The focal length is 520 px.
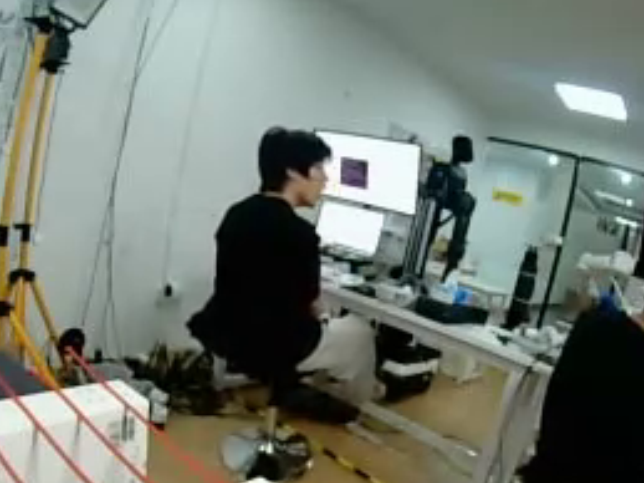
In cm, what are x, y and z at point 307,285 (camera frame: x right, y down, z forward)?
(-5.1, 14.9, 179.3)

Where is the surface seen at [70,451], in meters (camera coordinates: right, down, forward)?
(-0.223, 0.173, 0.395)

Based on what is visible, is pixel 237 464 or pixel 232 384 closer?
pixel 237 464

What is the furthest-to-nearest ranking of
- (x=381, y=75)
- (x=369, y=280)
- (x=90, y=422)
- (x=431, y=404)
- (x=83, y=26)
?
(x=381, y=75), (x=431, y=404), (x=369, y=280), (x=83, y=26), (x=90, y=422)

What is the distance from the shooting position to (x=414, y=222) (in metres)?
3.258

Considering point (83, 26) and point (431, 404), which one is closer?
point (83, 26)

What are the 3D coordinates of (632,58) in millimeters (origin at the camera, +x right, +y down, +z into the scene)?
(2057, -1394, 2990)

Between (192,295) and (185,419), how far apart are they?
1050 mm

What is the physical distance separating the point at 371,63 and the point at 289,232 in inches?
116.15

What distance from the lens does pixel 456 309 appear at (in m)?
1.905

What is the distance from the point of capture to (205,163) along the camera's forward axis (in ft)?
10.274

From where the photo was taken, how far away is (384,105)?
448.0cm

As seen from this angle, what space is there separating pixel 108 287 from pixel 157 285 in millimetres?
337

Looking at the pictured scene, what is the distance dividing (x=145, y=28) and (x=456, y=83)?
3459 millimetres

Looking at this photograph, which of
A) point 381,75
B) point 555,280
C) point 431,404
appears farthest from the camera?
point 555,280

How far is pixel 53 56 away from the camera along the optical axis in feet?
5.878

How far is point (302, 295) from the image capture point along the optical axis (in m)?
1.786

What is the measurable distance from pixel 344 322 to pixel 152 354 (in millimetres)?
1253

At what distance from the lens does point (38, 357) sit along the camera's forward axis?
1761 mm

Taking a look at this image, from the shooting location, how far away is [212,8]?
9.692 ft

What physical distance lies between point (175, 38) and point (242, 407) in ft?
6.889

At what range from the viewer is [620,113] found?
13.457ft

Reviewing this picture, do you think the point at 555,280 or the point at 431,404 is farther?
the point at 555,280
